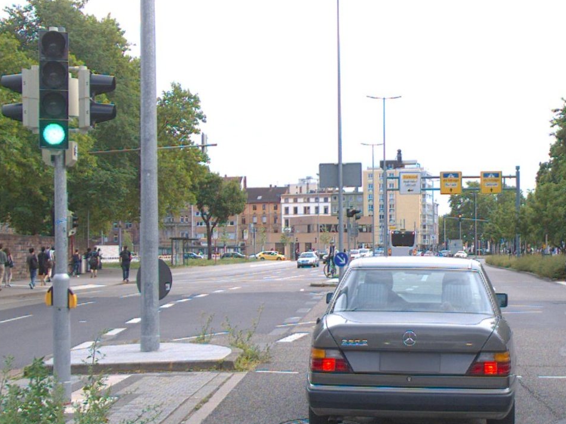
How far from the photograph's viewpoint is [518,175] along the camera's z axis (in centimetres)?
7629

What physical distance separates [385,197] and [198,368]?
2387 inches

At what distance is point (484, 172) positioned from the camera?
7648 cm

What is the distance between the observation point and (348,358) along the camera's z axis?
6.79 meters

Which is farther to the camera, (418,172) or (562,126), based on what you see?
(418,172)

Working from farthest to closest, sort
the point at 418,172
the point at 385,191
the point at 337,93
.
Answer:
the point at 418,172
the point at 385,191
the point at 337,93

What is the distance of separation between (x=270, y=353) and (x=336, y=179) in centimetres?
2694

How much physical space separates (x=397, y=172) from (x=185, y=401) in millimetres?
68175

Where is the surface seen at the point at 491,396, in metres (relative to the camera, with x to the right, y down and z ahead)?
(1.44, 1.23, 6.56)

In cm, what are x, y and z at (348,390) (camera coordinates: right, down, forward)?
(46, 120, 676)

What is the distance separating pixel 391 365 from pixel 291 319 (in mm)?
14239

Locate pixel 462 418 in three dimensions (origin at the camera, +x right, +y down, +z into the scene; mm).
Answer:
(1237, 1367, 6565)

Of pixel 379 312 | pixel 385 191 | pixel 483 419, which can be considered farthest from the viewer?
pixel 385 191

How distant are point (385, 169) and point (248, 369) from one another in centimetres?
6088

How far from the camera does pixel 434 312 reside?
707 centimetres

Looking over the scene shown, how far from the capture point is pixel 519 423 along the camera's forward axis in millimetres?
7616

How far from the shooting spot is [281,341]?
16.1m

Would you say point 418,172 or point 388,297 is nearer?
point 388,297

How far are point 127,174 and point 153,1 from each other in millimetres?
48134

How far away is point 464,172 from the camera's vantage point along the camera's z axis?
251ft

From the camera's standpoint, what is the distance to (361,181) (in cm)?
3961

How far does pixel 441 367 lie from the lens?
21.8 feet
